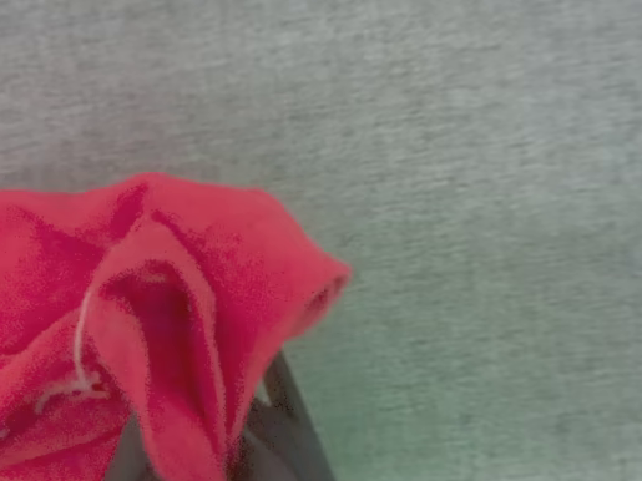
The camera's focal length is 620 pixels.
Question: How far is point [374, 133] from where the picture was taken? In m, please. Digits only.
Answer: 0.136

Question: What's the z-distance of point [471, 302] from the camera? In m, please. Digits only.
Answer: 0.139

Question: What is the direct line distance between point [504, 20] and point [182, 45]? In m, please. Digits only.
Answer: 0.068

